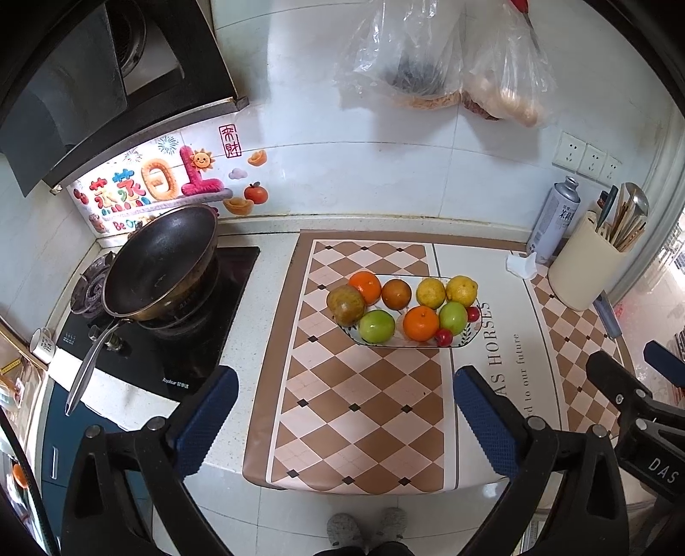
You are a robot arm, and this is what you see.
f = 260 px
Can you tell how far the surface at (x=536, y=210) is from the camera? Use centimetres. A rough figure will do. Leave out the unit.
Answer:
53
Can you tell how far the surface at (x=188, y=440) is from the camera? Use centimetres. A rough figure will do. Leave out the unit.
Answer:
7
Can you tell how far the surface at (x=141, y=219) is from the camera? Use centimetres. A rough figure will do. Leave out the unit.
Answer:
64
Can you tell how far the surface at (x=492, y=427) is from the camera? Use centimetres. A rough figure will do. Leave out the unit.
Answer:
7
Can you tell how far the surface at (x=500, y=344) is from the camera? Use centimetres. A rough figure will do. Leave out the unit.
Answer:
44
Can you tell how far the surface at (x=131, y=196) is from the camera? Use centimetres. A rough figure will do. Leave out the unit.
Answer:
57
